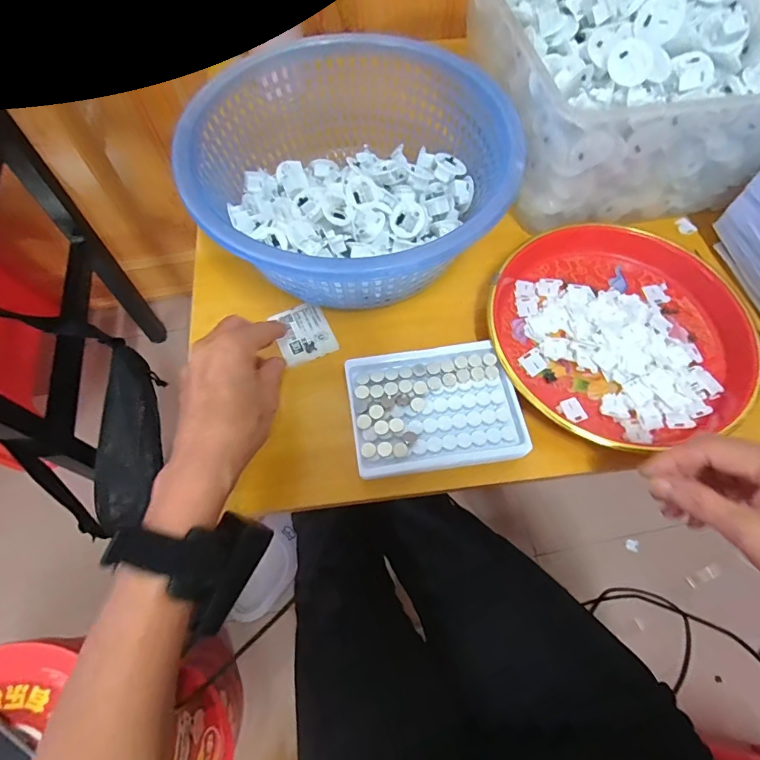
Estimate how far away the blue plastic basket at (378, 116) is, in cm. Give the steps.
Edges: (172, 164), (525, 164)
Physical size ≈ 31.9 cm
Size in pixels = 525 - 172 = 353 px
Focal length ≈ 450 px
Depth = focal length · physical size / size in pixels = 450 · 31.9 / 353 = 40.7 cm
